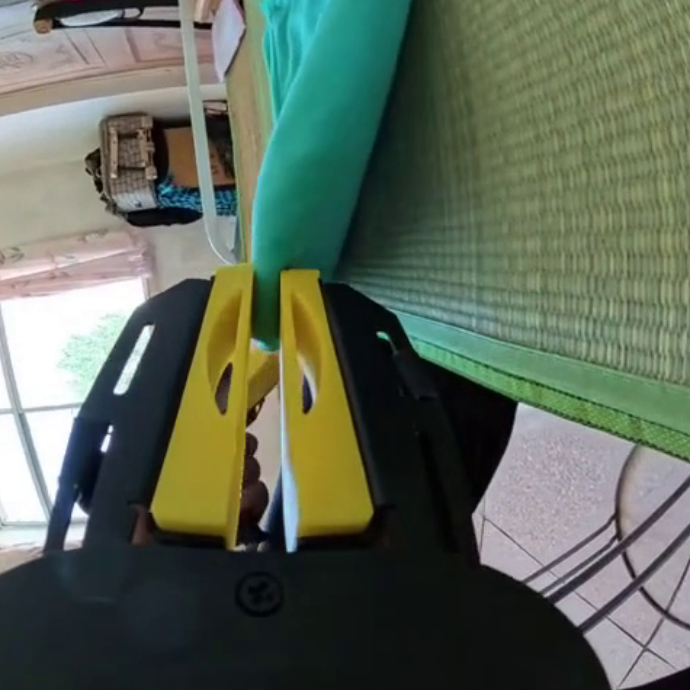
**Question:** is the camera less than 200 mm away from the surface at (471,355)
True or false?
**Answer:** false

**Question:** Does the surface at (564,432) sit beyond the 600 mm mark from the camera? True or false?
**Answer:** true

**Question:** Camera-to-surface at (599,121) range?
**Answer:** Its depth is about 151 mm.

**Question:** Estimate depth: the surface at (90,6).
**Answer:** The depth is 948 mm.

**Question:** Camera distance of the surface at (487,420)?
**Answer:** The camera is 515 mm from the surface at (487,420).

